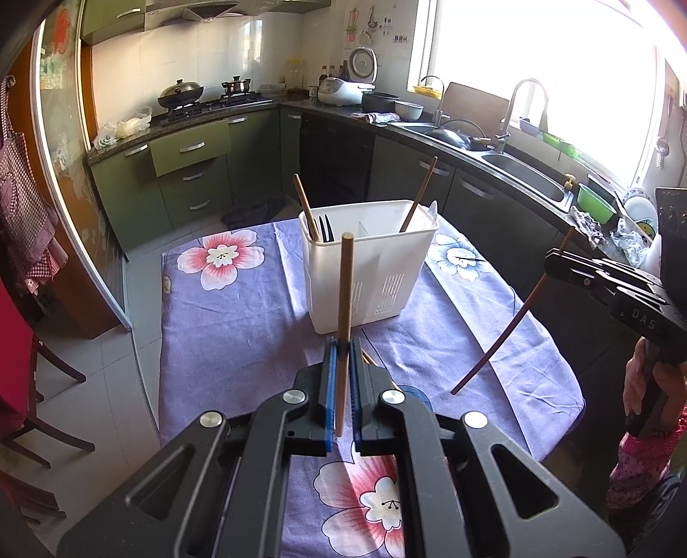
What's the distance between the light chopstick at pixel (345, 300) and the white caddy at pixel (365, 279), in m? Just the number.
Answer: 0.16
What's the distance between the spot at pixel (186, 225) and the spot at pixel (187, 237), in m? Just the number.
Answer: 0.08
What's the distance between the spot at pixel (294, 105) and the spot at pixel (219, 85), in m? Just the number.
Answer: 0.84
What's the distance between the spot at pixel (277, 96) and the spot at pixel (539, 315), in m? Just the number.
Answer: 2.16
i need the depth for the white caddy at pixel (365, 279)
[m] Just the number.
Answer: 0.29
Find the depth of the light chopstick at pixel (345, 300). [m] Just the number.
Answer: 0.13
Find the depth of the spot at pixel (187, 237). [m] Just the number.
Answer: 1.62
